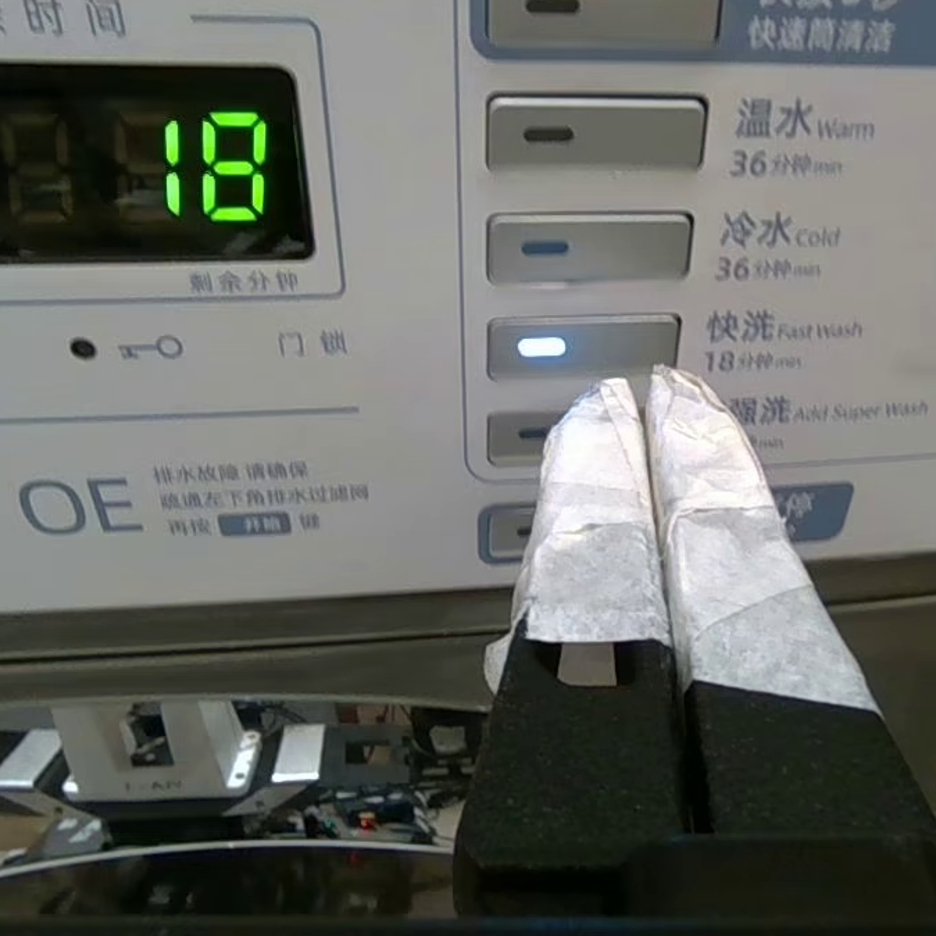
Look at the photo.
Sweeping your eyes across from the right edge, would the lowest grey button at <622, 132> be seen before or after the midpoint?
Before.
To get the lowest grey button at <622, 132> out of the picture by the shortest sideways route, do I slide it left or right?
Right.
